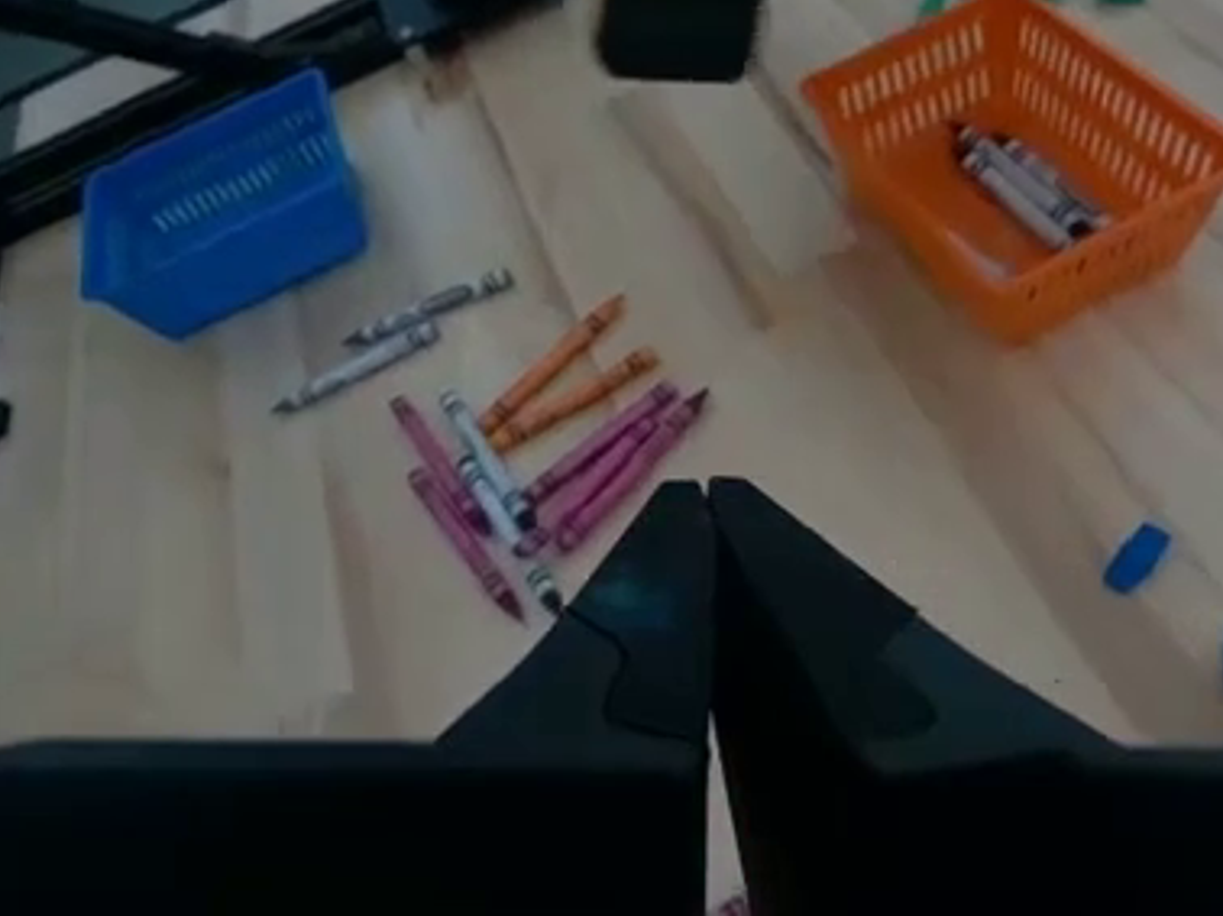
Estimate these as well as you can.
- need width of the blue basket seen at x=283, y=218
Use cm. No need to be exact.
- Approximately 17 centimeters.
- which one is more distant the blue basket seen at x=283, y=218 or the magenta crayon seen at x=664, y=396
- The blue basket is farther.
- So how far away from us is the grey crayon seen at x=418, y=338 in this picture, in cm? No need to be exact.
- Looks like 52 centimeters.
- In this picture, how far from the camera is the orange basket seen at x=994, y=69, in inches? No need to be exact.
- Somewhere near 20 inches.
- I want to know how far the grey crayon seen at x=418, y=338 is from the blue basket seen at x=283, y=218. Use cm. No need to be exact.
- Around 10 centimeters.
